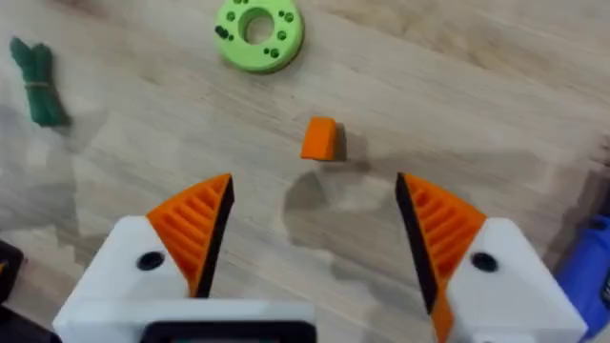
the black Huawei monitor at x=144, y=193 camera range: not in the image
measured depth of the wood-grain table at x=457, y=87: 34.8 cm
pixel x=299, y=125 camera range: 36.8 cm
